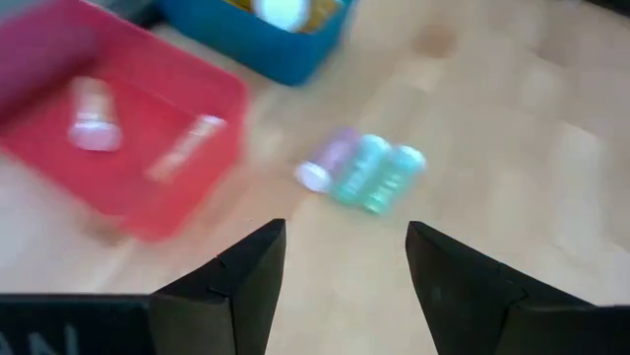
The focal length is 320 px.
In its own camera frame, must the tool tip rise or drop to point straight at the red plastic bin at (66, 40)?
=> Up
What is the depth gap between the gripper fingertips and the red plastic bin at (66, 40), along the approach direction only?
=> Approx. 189mm
So if I just push forward from here, do I pass within 30mm of the teal-tinted bottle at (406, 164)?
=> No
gap between jaw tips and the pink-tinted bottle at (316, 172)?
=> Approx. 146mm
Does the TCP fall short of the teal-tinted bottle at (406, 164) after 200mm along its heading?
=> No
I need to center on the red plastic bin at (66, 40). Shift left or right?
=> Left
